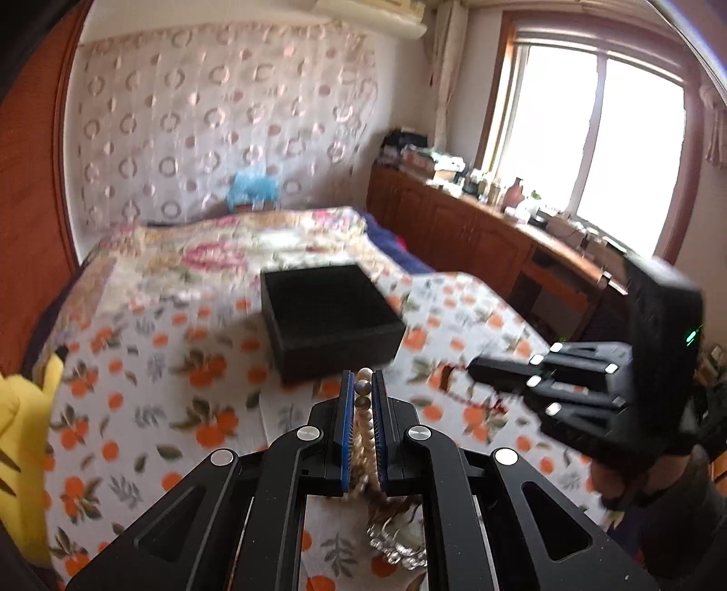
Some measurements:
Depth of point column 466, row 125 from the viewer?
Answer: 167.7 cm, roughly.
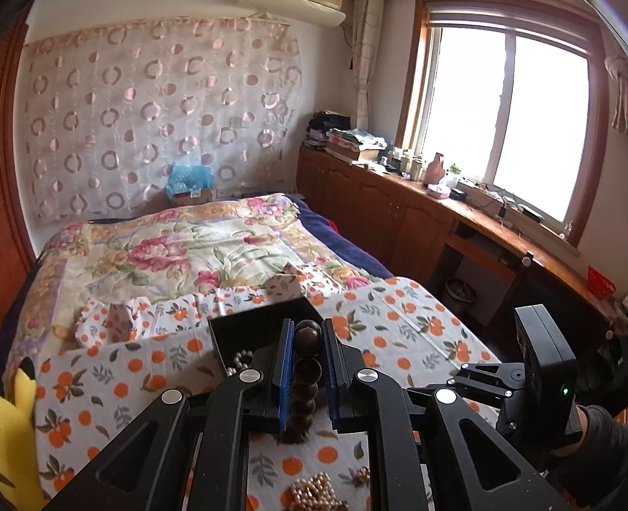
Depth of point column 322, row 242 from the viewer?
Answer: 116.3 cm, roughly.
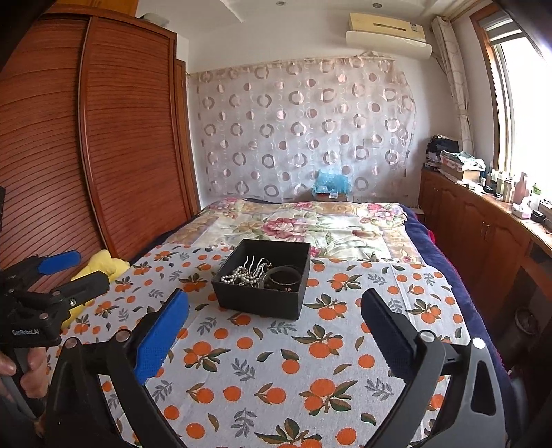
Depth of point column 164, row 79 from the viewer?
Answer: 94.9 cm, roughly.
